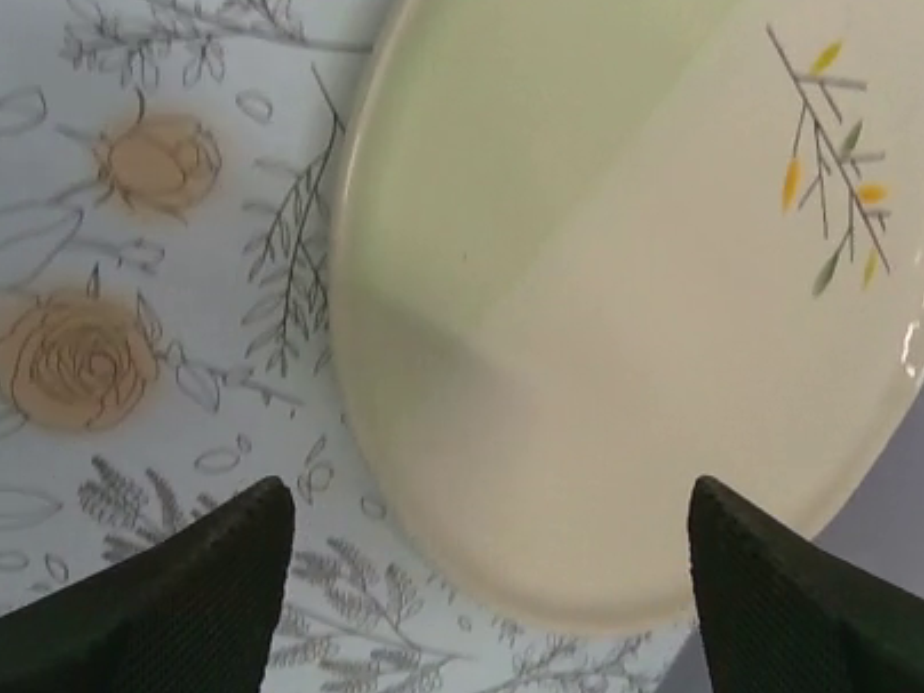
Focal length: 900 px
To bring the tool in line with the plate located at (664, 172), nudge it right.
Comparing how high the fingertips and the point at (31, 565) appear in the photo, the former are higher.
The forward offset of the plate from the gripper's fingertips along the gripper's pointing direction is 4 inches.
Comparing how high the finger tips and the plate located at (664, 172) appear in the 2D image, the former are lower.
